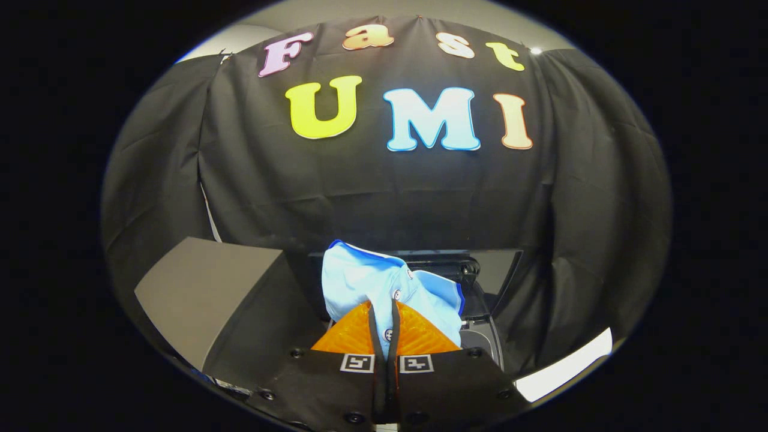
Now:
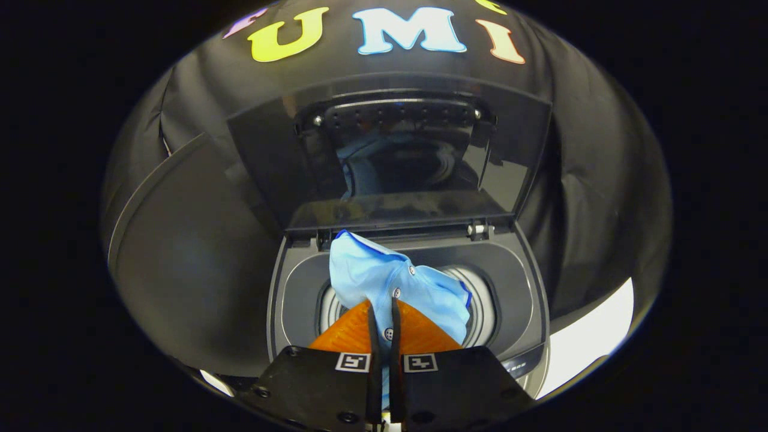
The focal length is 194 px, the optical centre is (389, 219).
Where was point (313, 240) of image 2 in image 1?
hidden
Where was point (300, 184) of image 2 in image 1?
hidden
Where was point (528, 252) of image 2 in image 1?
[496, 339]
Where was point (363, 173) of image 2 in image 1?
hidden
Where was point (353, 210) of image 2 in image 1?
hidden
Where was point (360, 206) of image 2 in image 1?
hidden
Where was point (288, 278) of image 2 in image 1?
hidden
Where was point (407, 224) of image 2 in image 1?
hidden
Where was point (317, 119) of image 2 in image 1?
hidden
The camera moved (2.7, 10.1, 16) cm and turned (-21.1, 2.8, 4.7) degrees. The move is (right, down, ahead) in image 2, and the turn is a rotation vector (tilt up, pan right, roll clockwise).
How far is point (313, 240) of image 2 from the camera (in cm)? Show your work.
Same point in image 1: hidden, so can't triangulate
Depth ~ 27.4 cm
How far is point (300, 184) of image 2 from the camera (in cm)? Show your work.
Same point in image 1: hidden, so can't triangulate
Depth ~ 22.7 cm
